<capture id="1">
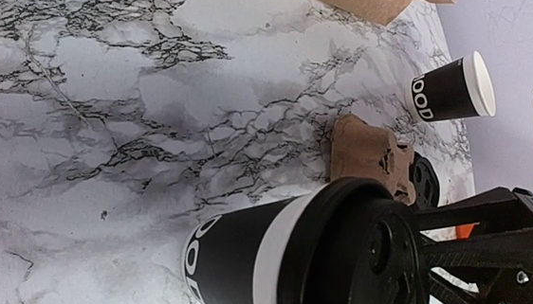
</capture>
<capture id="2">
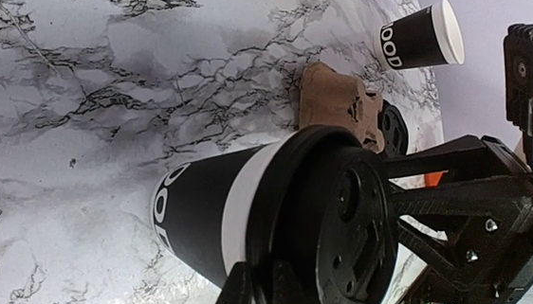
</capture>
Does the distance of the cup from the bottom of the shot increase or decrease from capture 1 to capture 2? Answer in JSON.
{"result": "increase"}
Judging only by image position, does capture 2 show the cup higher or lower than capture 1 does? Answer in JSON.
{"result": "higher"}
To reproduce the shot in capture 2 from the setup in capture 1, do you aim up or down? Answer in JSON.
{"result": "down"}
